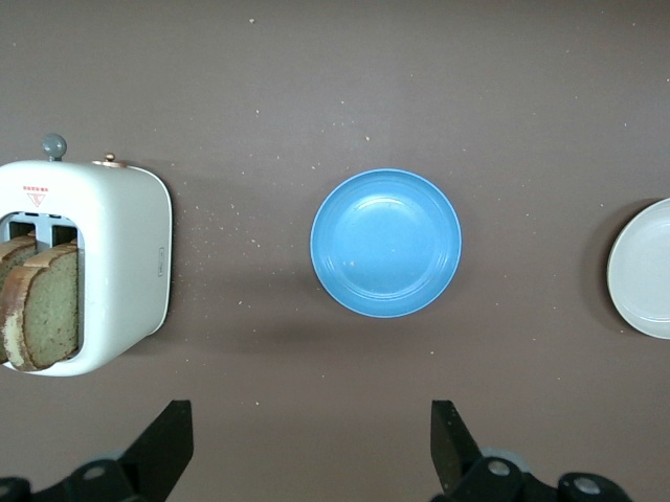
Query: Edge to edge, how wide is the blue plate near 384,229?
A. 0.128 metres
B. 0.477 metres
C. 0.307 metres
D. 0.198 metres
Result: D. 0.198 metres
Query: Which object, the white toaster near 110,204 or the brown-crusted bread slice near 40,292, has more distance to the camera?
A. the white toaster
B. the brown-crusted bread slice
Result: A. the white toaster
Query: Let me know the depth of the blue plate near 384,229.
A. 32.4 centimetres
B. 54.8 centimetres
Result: B. 54.8 centimetres
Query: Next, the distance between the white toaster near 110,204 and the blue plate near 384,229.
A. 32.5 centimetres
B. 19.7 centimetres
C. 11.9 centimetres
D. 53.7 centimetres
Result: A. 32.5 centimetres
